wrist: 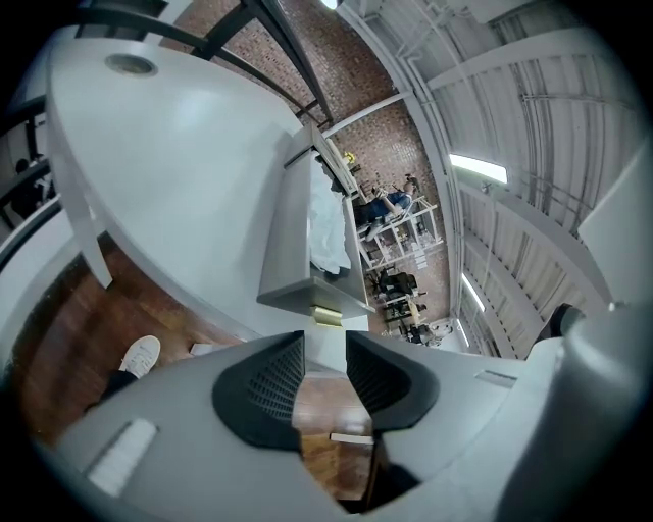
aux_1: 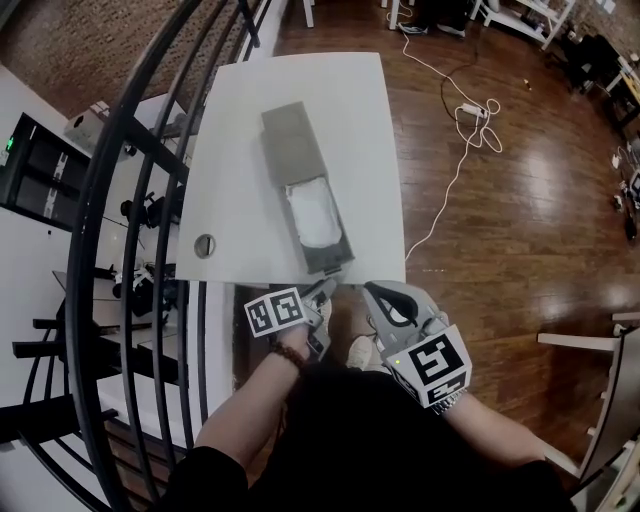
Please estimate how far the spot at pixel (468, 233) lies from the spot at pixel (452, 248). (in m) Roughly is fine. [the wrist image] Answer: 0.7
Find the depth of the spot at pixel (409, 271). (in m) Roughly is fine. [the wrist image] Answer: 4.1
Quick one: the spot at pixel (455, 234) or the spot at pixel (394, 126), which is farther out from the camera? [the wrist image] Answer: spot at pixel (455, 234)
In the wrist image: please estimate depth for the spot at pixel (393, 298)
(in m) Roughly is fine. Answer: 4.4
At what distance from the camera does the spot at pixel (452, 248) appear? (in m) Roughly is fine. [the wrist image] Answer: 3.4
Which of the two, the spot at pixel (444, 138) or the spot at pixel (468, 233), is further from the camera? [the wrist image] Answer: spot at pixel (468, 233)
